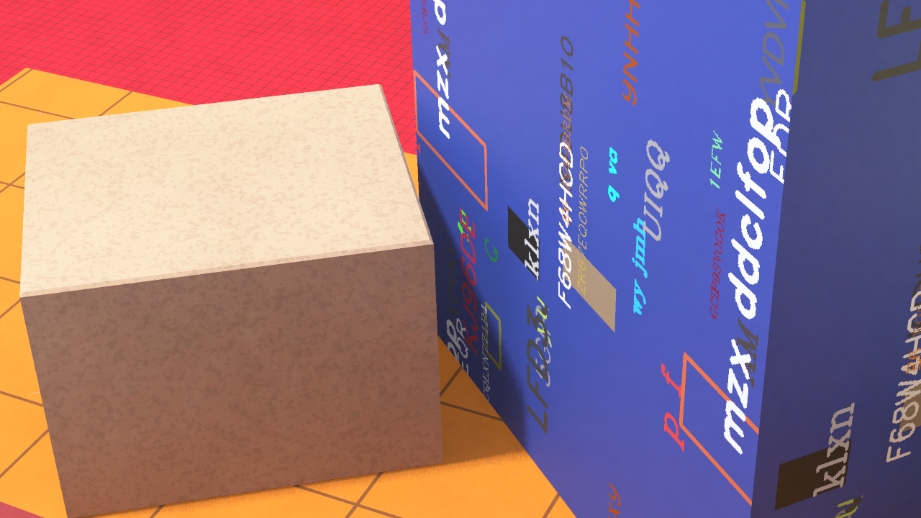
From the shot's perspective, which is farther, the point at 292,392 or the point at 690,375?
the point at 292,392

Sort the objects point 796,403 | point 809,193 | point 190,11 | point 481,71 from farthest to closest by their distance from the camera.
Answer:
point 190,11 > point 481,71 > point 796,403 > point 809,193

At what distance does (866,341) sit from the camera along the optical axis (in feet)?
0.988

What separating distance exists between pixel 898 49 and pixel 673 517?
0.121 m

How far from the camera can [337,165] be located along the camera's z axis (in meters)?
0.406

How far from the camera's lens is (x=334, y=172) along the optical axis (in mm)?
403

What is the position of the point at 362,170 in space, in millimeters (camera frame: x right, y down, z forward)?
(-24, -22, 403)

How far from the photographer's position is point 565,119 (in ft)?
1.128

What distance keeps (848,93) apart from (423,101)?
170mm

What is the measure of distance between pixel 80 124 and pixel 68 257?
0.205 feet

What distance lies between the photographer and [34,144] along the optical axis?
418mm

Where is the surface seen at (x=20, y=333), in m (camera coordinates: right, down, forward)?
(-0.124, 0.021, 0.466)

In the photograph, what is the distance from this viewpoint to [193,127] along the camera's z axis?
0.423 metres

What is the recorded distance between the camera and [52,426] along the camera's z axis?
0.385 metres

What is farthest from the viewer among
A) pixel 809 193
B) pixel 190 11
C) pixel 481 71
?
pixel 190 11

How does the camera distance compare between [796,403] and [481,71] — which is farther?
[481,71]

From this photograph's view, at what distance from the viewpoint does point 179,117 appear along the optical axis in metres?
0.428

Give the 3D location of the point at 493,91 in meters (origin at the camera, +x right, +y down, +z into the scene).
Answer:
(0.008, -0.038, 0.376)

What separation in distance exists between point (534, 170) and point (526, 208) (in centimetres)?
1.3

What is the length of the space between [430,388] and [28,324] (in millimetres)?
96

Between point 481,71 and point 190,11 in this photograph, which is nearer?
point 481,71

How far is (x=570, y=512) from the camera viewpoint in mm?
400

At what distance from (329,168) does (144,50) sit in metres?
1.973
